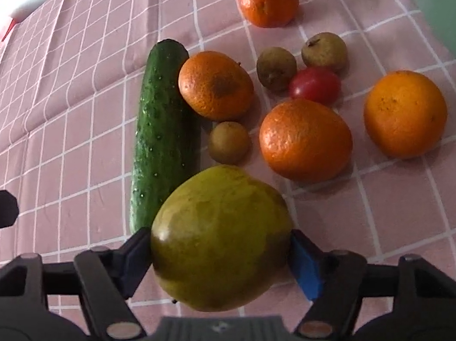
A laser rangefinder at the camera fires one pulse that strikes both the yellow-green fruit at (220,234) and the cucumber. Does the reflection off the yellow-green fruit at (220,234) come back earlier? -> yes
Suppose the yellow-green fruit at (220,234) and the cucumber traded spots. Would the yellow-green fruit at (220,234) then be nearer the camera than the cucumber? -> no
